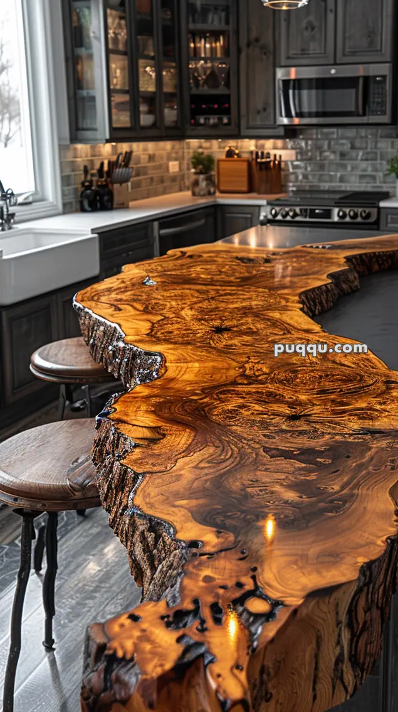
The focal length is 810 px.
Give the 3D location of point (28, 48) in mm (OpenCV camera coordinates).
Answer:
(-1117, -2014, 5251)

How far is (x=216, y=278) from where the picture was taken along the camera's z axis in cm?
280

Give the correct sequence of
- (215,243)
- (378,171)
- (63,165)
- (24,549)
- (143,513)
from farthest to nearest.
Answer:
(378,171) > (63,165) > (215,243) > (24,549) > (143,513)

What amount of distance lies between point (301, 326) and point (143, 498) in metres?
1.04

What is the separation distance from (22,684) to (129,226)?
357 cm

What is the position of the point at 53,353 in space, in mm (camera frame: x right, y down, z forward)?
(-522, -8, 2901)

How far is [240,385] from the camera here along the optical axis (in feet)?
5.38

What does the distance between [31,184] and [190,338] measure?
3777mm

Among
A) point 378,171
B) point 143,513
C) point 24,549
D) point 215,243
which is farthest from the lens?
point 378,171

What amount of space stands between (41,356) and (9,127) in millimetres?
2785

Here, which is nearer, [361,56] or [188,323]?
[188,323]

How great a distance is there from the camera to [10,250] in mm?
4799

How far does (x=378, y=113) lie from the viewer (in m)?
6.19

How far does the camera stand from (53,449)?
84.1 inches

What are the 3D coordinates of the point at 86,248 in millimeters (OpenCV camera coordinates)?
(-665, -630, 4743)

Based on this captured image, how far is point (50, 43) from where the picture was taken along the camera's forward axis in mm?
5280

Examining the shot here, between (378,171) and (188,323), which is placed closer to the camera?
(188,323)

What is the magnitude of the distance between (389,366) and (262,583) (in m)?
0.95

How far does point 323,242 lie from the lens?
11.7 feet

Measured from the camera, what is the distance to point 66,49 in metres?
5.46

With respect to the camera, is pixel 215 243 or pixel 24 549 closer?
pixel 24 549

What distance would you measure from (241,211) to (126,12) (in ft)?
5.83

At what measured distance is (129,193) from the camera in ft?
21.0
